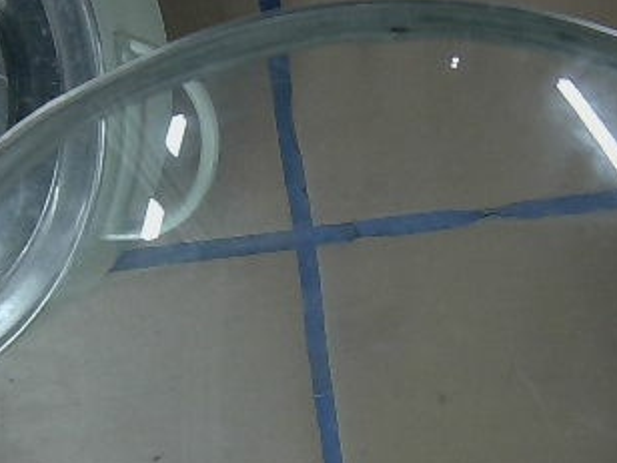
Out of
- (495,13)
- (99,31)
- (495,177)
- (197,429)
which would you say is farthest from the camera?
(197,429)

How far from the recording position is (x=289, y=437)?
1.592ft

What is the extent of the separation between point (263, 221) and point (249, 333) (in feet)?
0.19

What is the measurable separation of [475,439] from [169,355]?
16.6 centimetres

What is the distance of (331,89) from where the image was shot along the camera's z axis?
1.478 ft

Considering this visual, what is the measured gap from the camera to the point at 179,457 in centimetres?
48.9

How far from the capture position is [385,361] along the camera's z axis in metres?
0.48

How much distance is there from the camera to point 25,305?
339 mm

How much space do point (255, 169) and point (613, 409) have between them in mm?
224

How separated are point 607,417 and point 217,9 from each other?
284 millimetres

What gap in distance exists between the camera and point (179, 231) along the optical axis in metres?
0.47

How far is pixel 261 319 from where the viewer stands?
1.552 ft

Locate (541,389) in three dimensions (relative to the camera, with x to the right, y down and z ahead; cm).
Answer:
(12.1, 8.2, 47.6)

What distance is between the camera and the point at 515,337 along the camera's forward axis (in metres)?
0.47

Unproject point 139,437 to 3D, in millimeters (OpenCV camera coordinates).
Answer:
(-89, 109, 488)

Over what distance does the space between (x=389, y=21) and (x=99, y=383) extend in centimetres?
34.4

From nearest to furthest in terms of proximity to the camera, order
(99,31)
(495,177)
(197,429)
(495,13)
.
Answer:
1. (495,13)
2. (99,31)
3. (495,177)
4. (197,429)

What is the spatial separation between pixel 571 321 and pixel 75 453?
269 millimetres

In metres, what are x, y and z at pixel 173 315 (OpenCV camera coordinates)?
(-0.069, 0.043, 0.474)

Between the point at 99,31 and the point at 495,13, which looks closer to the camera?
the point at 495,13

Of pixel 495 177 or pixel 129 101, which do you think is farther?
pixel 495 177

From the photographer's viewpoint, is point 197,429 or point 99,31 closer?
point 99,31

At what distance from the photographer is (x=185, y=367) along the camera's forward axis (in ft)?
1.57
